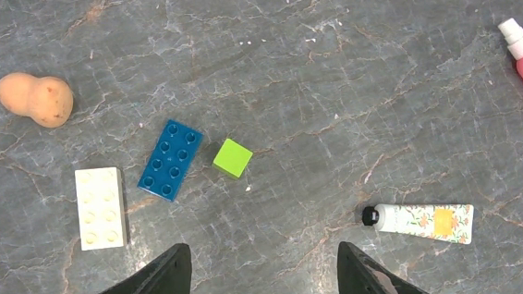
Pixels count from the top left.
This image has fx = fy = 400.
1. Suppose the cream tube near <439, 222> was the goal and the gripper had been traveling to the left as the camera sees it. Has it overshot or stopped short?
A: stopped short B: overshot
B
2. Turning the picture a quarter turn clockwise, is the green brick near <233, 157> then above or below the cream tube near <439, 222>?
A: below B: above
B
